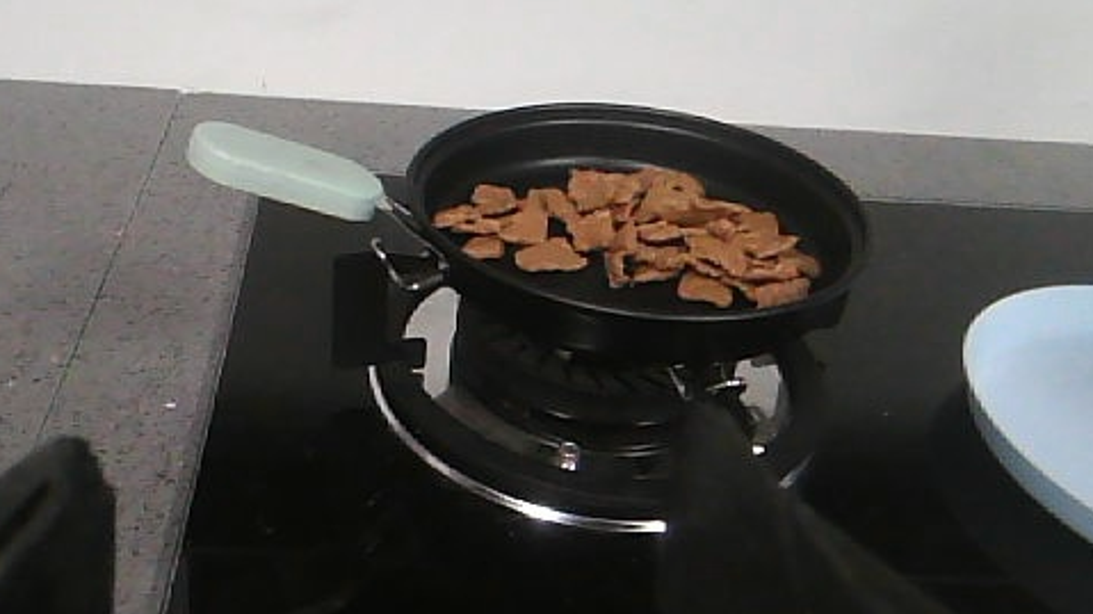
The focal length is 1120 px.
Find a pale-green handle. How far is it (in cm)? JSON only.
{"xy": [268, 165], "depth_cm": 34.8}
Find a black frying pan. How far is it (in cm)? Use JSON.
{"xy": [528, 147], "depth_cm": 46.8}
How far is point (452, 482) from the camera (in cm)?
39.2
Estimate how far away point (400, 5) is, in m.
0.650
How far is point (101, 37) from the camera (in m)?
0.659
